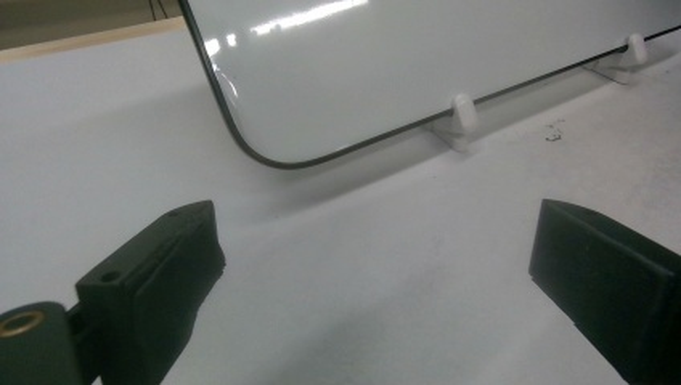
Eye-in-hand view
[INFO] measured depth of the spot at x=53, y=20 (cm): 105.5
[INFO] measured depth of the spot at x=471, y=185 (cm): 20.9
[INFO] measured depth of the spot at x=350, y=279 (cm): 16.8
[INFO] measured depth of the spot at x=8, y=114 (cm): 25.2
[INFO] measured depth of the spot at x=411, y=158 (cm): 22.4
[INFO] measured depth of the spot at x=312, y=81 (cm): 17.0
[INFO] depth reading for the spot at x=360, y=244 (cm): 18.1
